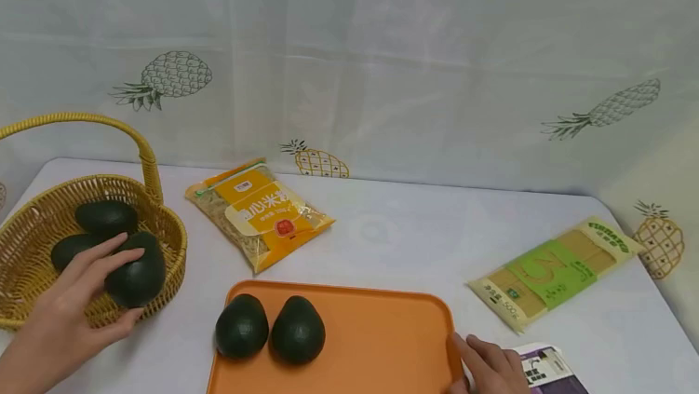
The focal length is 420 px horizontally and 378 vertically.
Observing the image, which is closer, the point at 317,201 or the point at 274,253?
the point at 274,253

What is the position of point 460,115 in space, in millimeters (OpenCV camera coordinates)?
(154, -129, 615)

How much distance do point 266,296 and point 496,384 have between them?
0.281 metres

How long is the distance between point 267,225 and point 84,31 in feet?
1.210

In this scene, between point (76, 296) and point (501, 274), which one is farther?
point (501, 274)

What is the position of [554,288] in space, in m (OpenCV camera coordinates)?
(0.283, 0.140, 0.645)

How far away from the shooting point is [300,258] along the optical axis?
636 mm

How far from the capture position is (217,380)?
0.500 m

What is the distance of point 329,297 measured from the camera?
57.6cm

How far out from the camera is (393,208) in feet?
2.470

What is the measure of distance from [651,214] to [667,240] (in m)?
0.046

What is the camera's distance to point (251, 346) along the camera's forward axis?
50.6cm

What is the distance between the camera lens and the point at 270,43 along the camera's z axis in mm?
508

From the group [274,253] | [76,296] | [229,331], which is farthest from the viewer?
[274,253]

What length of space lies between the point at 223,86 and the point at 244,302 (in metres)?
0.326

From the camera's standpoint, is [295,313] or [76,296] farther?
[295,313]

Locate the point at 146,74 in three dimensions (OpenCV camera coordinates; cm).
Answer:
(-27.5, -18.4, 53.6)

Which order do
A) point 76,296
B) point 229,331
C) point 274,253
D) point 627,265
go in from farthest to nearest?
point 627,265, point 274,253, point 229,331, point 76,296

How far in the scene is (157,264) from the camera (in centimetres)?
42.1

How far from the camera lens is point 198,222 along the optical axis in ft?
2.186

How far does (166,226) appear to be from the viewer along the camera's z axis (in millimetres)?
583

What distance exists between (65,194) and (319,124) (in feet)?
1.292

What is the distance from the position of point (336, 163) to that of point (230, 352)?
0.378 metres
